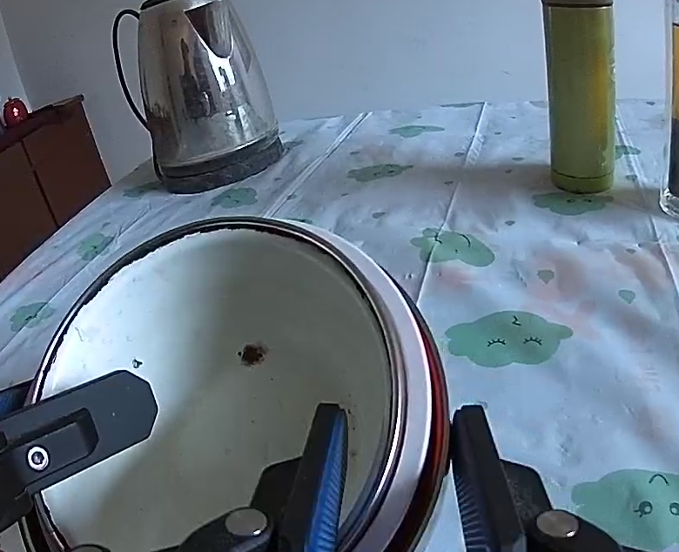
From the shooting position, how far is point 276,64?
1.855 m

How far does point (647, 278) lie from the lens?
307mm

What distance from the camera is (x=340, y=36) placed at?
1716 mm

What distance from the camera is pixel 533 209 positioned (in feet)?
1.346

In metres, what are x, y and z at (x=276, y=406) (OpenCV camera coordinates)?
(-0.020, 0.040, 0.161)

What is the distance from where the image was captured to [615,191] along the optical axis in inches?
16.22

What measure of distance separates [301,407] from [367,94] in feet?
5.858

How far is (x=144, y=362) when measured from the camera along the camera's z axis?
0.161 m

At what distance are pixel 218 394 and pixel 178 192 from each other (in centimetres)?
49.4

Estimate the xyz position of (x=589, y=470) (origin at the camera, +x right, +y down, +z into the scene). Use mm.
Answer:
(111, 88, 210)

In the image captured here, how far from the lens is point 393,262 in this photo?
386 millimetres

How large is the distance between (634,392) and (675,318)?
0.066m

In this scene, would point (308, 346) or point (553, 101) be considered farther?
point (553, 101)

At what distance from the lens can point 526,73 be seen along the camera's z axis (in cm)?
158.3

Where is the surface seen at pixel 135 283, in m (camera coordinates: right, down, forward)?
(-0.063, 0.002, 0.156)

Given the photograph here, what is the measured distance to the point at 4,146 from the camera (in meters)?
1.860

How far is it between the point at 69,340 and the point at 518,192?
38.8 centimetres

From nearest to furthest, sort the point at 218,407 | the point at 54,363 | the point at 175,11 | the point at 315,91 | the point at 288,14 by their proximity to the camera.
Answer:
the point at 54,363 < the point at 218,407 < the point at 175,11 < the point at 288,14 < the point at 315,91

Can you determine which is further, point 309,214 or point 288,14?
point 288,14

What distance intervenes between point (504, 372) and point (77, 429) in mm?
223

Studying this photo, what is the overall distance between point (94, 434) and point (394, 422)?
7.2cm

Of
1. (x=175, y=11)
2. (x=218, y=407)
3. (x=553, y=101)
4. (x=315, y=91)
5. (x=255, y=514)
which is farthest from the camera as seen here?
(x=315, y=91)

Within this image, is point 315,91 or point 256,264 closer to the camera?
point 256,264
